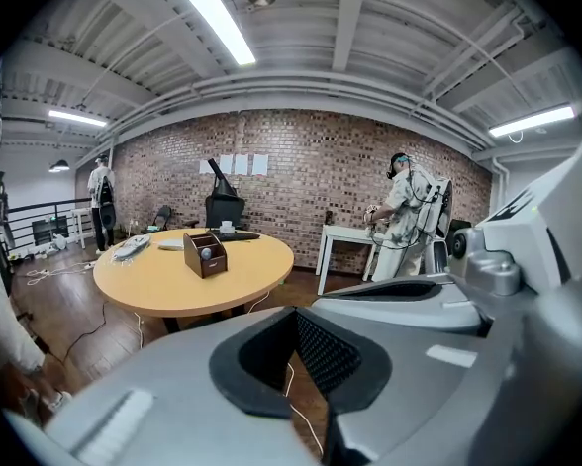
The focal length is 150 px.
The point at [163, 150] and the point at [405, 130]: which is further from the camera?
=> The point at [163, 150].
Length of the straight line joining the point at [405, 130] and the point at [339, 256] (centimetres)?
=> About 227 cm.
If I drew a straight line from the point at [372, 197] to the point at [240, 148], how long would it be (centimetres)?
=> About 209 cm.
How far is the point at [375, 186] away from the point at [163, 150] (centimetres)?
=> About 376 cm.
